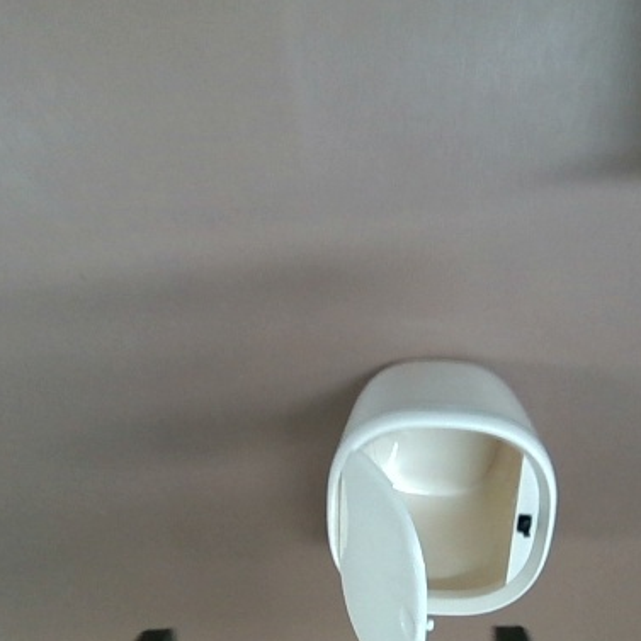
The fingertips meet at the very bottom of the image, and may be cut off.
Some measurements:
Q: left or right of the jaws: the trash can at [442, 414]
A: Easy: right.
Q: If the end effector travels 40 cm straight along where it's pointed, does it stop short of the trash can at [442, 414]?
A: no
